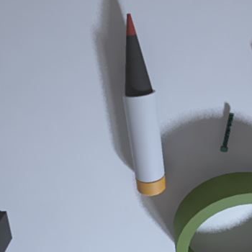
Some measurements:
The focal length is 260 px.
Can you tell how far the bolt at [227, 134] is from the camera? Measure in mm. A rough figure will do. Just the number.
157

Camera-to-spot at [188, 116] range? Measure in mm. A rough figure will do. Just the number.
158

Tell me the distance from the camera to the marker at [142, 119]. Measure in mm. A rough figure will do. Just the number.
142

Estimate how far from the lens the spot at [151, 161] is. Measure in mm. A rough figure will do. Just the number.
151

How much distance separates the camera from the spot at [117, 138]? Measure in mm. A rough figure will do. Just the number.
168

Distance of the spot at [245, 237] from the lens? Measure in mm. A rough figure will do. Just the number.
187

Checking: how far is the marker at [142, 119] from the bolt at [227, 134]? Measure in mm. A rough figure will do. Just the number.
56

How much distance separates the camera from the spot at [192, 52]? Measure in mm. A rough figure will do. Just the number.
145

